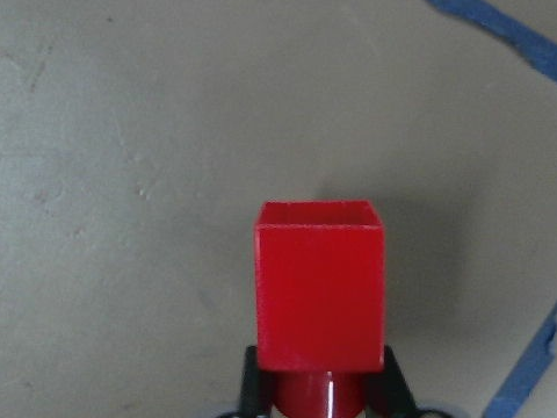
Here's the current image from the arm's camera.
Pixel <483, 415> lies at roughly 190 mm from the camera.
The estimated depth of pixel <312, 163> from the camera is 177 mm.
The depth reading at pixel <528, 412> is 189 mm.
